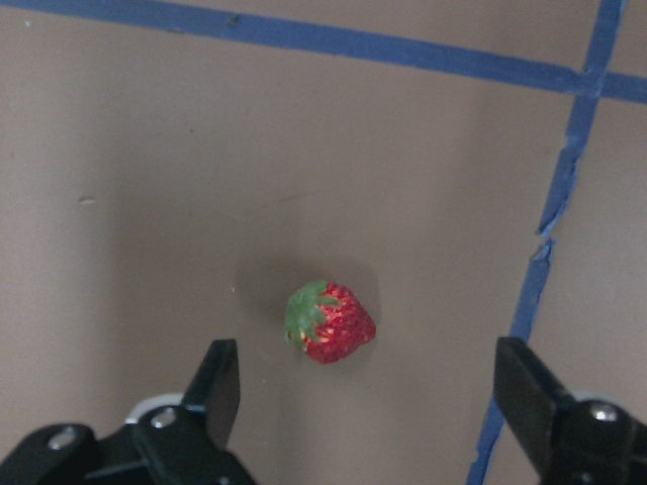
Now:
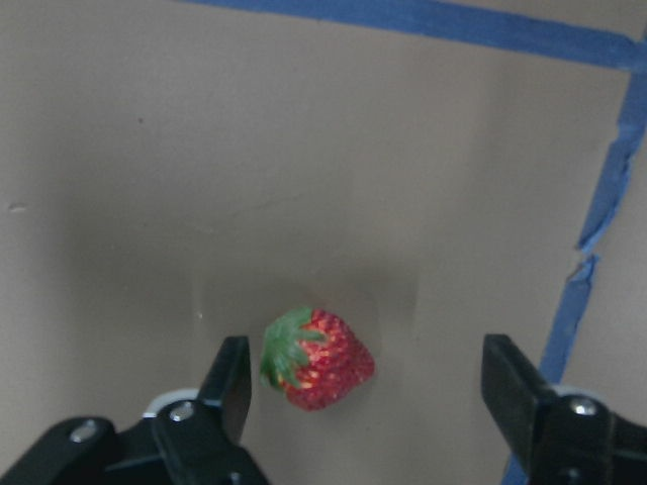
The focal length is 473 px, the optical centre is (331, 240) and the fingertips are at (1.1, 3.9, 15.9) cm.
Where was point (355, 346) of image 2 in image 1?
[361, 312]
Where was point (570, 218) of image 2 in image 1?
[532, 209]
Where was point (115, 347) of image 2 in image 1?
[161, 316]
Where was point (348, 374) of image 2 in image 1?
[356, 332]
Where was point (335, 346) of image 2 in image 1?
[346, 309]
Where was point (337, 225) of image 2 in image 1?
[346, 215]
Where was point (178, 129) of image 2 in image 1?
[221, 138]
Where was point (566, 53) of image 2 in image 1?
[525, 81]
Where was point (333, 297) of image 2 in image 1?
[342, 273]
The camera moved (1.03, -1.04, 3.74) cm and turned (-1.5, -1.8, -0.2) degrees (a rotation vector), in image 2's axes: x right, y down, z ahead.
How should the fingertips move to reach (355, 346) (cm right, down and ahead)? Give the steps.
Match in image 1: (361, 312)
Lens distortion: small
Corrected for the turn = (361, 312) rotated by (1.5, 1.8, 0.2) degrees = (376, 300)
Shift in y = 300 - 346 = -46 px
Pixels from centre = 300 - 240 = 60 px
Depth = (focal length * move down - pixels from centre * move ahead) / shift = (473 * (-1.04) - 60 * 3.74) / (-46) = (-491.92 - 224.4) / (-46) = -716.32 / (-46) = 15.6 cm
Right of the camera = (x - centre x) * depth / focal length = (355 - 331) * 15.6 / 473 = 0.8 cm
Down from the camera = (y - centre y) * depth / focal length = (346 - 240) * 15.6 / 473 = 3.5 cm
From the fingertips = (right, down, depth) - fingertips = (0.8, 3.5, 15.6) - (1.1, 3.9, 15.9) = (-0.3, -0.4, -0.3) cm
If I closed now, would that point be between the fingertips? yes
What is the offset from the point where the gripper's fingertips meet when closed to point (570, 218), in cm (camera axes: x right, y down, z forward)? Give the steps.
Match in image 1: (532, 209)
Lens distortion: small
Corrected for the turn = (532, 209) rotated by (1.5, 1.8, 0.2) degrees = (550, 197)
Shift in y = 197 - 218 = -21 px
Pixels from centre = 197 - 240 = -43 px
Depth = (focal length * move down - pixels from centre * move ahead) / shift = (473 * (-1.04) - (-43) * 3.74) / (-21) = (-491.92 - (-160.82)) / (-21) = -331.1 / (-21) = 15.8 cm
Right of the camera = (x - centre x) * depth / focal length = (570 - 331) * 15.8 / 473 = 8.0 cm
Down from the camera = (y - centre y) * depth / focal length = (218 - 240) * 15.8 / 473 = -0.7 cm
From the fingertips = (right, down, depth) - fingertips = (8.0, -0.7, 15.8) - (1.1, 3.9, 15.9) = (6.9, -4.6, -0.1) cm
If I closed now, would that point be between the fingertips? no
